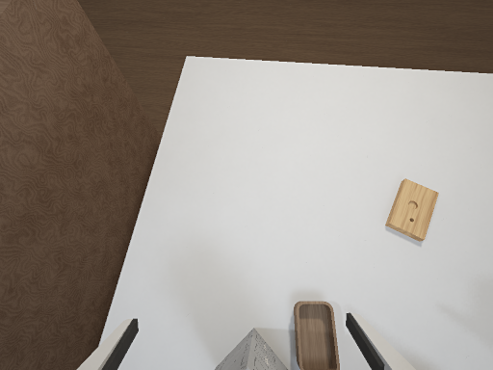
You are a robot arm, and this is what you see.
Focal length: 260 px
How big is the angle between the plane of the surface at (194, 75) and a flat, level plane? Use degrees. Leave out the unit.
0
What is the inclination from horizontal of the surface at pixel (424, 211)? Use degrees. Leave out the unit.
0
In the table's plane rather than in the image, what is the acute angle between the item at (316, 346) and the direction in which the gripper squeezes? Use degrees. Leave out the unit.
88
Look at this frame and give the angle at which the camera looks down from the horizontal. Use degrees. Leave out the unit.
66
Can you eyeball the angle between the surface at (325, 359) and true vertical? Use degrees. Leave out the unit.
89
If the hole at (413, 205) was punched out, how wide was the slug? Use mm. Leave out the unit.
12
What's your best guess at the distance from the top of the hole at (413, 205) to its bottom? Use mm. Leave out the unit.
4
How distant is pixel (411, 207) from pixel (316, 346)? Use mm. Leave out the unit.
209
